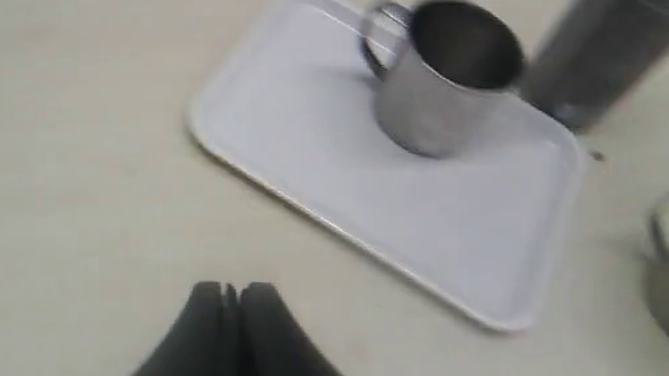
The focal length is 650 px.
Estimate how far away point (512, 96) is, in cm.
54.9
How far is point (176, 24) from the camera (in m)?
0.55
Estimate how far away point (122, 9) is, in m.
0.54
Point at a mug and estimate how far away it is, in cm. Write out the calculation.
Pixel: (459, 61)
Edge pixels: (378, 125), (476, 5)
Apparent size = sqrt((476 - 378)^2 + (125 - 5)^2) = 155 px
Real size: about 11.1 cm
Depth = focal length * real size / apparent size = 650 * 11.1 / 155 = 46.5 cm
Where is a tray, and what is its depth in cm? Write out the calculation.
Pixel: (471, 223)
Edge pixels: (238, 48), (558, 247)
Apparent size = sqrt((558 - 238)^2 + (247 - 48)^2) = 377 px
Real size: about 28.6 cm
Depth = focal length * real size / apparent size = 650 * 28.6 / 377 = 49.3 cm
